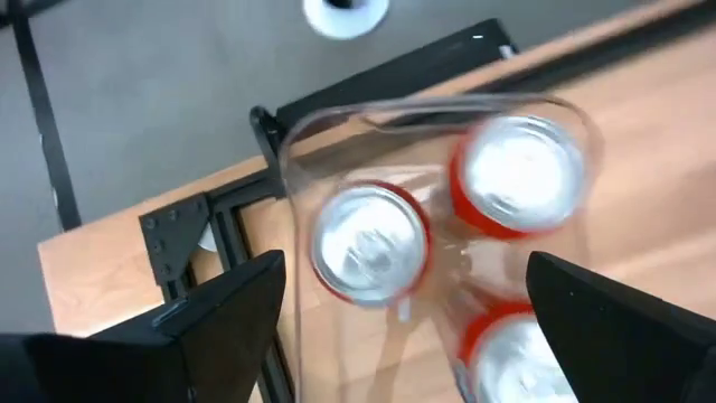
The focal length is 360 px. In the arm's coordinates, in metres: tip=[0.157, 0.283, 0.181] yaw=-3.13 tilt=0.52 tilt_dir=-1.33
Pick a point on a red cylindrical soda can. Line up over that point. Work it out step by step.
Red cylindrical soda can: pixel (516, 169)
Spot straight below the gripper: (401, 266)
Gap right in the image ≈ 0.057 m
Gap up in the image ≈ 0.045 m
Image right, in the arm's axes = (cos(yaw), sin(yaw)) = (cos(-3.13), sin(-3.13)) = (-1.000, -0.012)
Image up, in the arm's axes = (-sin(yaw), cos(yaw)) = (0.012, -1.000)
Move = gap right · image right + gap up · image up = 0.057 · (-1.000, -0.012) + 0.045 · (0.012, -1.000) = (-0.056, -0.046) m
Goal = tip + move = (0.157, 0.283) + (-0.056, -0.046) = (0.101, 0.237) m
Distance to move = √((-0.056)² + (-0.046)²) = 0.072 m
Lined up before the move (within 0.02 m)? 0.072 ≥ 0.02, so no
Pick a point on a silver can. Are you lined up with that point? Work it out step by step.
Silver can: pixel (371, 233)
Spot straight below the gripper: (401, 266)
Gap right in the image ≈ -0.016 m
Gap up in the image ≈ 0.018 m
Image right, in the arm's axes = (cos(yaw), sin(yaw)) = (cos(-3.13), sin(-3.13)) = (-1.000, -0.012)
Image up, in the arm's axes = (-sin(yaw), cos(yaw)) = (0.012, -1.000)
Move = gap right · image right + gap up · image up = -0.016 · (-1.000, -0.012) + 0.018 · (0.012, -1.000) = (0.016, -0.018) m
Goal = tip + move = (0.157, 0.283) + (0.016, -0.018) = (0.173, 0.265) m
Distance to move = √(0.016² + (-0.018)²) = 0.024 m
Lined up (within 0.02 m)? 0.024 ≥ 0.02, so no
